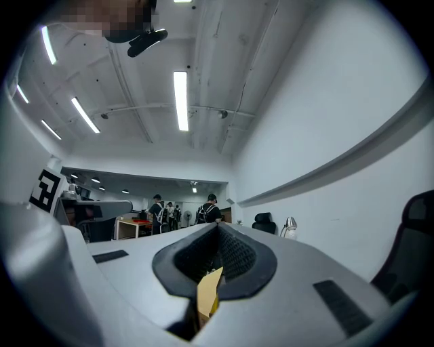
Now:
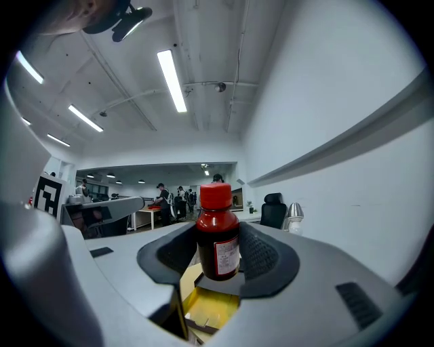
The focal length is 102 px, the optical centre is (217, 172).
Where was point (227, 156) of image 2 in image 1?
[219, 176]
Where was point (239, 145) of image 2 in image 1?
[231, 167]
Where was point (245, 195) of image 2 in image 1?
[234, 214]
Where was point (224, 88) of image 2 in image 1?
[225, 115]
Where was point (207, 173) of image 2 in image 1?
[194, 190]
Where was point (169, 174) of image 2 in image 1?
[155, 187]
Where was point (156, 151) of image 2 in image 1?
[149, 163]
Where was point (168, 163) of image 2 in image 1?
[160, 177]
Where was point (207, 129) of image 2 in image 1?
[202, 149]
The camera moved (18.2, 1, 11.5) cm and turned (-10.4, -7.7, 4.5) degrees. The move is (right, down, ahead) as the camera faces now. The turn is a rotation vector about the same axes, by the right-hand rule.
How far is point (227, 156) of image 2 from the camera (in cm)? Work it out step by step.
In image 1: (219, 176)
Lens distortion: small
Corrected for the turn = (219, 176) rotated by (10.4, 7.7, -4.5) degrees = (233, 157)
Disparity in x = 233 - 227 = 6 px, too small to triangulate
Depth by eye ~ 304.3 cm
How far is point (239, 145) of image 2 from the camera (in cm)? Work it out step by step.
In image 1: (231, 167)
Lens distortion: small
Corrected for the turn = (231, 167) rotated by (10.4, 7.7, -4.5) degrees = (245, 146)
Disparity in x = 245 - 239 = 6 px, too small to triangulate
Depth by eye ~ 311.8 cm
